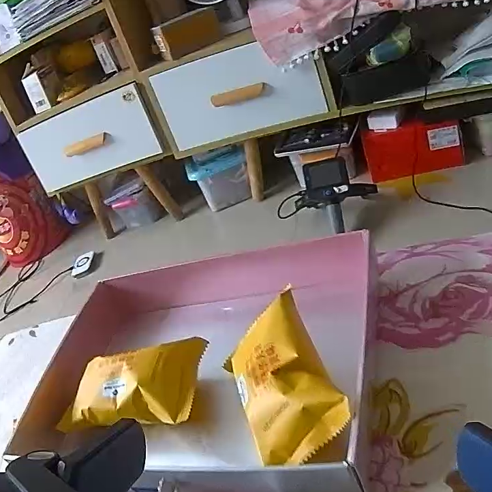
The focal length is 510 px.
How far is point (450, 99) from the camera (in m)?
1.017
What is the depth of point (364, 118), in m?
1.129
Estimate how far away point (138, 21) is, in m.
1.005
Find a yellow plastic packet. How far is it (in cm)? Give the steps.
Position in the image: (293, 403)
Opposite edges: (242, 402), (321, 361)
Span in the image = sqrt((321 - 242)^2 + (402 - 361)^2) = 89 px
True span ≈ 5.1 cm
Distance = focal length * true span / span in the image = 510 * 5.1 / 89 = 29.2 cm
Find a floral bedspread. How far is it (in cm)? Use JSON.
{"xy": [296, 22], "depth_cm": 93.5}
